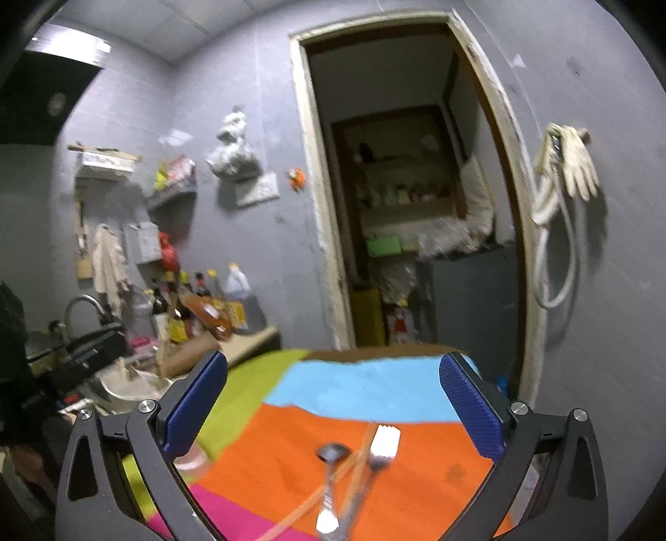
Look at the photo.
the surface at (329,238) observed depth - 84.2 centimeters.
which nearer the surface at (510,267) or the blurred spoon seen at (330,470) - The blurred spoon seen at (330,470).
the surface at (299,177) distance to camera - 80.3 centimeters.
the surface at (316,496)-the surface at (508,309) closer to camera - The surface at (316,496).
range offset the surface at (435,311) behind the surface at (125,278) - 37.8 centimeters.
Distance (the surface at (329,238), the blurred spoon seen at (330,470)) - 70.3 centimeters.
3D dist the surface at (299,177) to the surface at (435,311) - 82.9 centimeters.
